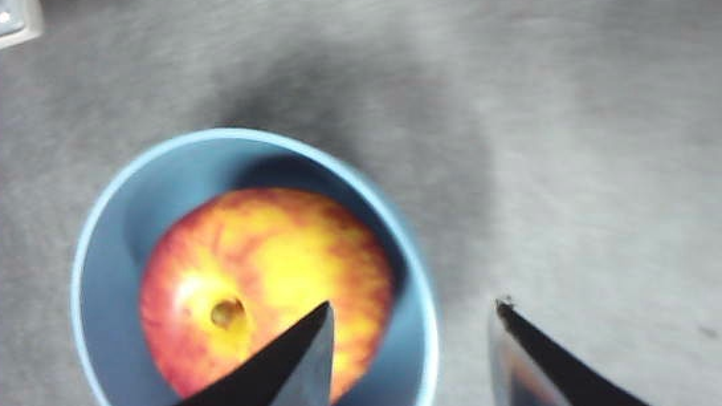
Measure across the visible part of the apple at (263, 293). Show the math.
Actual size ~ 7.7 cm
Edge pixels: (141, 289), (391, 298)
Apparent size = sqrt((391 - 141)**2 + (298 - 289)**2) = 250 px
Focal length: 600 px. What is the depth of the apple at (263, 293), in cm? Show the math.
Depth = focal length * actual size / apparent size = 600 * 7.7 / 250 = 18.5 cm
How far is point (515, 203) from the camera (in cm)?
21.3
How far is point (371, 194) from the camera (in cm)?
16.7
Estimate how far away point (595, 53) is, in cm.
20.0
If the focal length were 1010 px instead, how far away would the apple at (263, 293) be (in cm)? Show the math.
Depth = focal length * actual size / apparent size = 1010 * 7.7 / 250 = 31.1 cm
